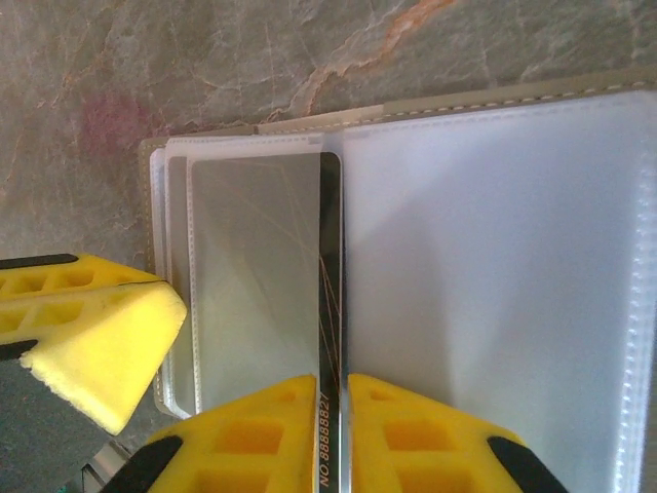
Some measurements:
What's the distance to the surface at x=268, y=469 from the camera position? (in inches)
Approximately 2.2 in

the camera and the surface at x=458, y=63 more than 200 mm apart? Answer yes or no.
No

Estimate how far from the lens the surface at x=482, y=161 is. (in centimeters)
Approximately 7.7 cm

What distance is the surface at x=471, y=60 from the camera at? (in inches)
Approximately 3.1 in

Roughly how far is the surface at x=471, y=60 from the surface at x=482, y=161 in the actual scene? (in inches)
Approximately 0.8 in

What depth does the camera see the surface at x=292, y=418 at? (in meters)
Approximately 0.070 m

